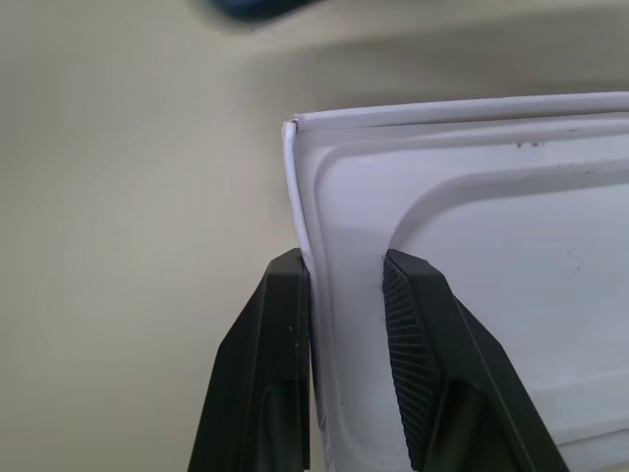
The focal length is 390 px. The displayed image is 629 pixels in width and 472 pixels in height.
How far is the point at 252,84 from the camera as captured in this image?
0.408 feet

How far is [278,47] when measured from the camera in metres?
0.131

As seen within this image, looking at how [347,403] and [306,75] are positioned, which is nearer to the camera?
[347,403]

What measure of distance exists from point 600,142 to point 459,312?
0.085 metres

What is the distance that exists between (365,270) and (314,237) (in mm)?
15

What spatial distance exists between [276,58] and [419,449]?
11.9 cm

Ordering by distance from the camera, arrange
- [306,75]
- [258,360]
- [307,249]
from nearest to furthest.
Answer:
[258,360]
[307,249]
[306,75]

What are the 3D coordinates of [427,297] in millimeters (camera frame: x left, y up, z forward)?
(-22, -11, 72)

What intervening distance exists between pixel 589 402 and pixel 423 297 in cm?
7.4

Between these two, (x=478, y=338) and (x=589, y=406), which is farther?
(x=589, y=406)

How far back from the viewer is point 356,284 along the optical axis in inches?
3.73

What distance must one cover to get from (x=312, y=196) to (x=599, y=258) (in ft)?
0.294

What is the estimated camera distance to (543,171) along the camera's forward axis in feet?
0.364

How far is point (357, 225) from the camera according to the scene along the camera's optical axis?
9.8cm

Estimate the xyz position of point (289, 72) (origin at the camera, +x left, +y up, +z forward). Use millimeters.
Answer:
(7, 53, 126)

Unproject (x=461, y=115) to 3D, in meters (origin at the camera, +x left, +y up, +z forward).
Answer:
(-0.042, 0.033, 0.106)

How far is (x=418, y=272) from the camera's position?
0.256 feet

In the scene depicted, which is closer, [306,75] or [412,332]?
[412,332]

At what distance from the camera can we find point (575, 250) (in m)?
0.113

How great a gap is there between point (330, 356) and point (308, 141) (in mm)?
53

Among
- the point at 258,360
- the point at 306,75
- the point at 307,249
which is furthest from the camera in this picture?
the point at 306,75

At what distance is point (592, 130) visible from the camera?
0.114m

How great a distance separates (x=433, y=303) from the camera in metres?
0.071
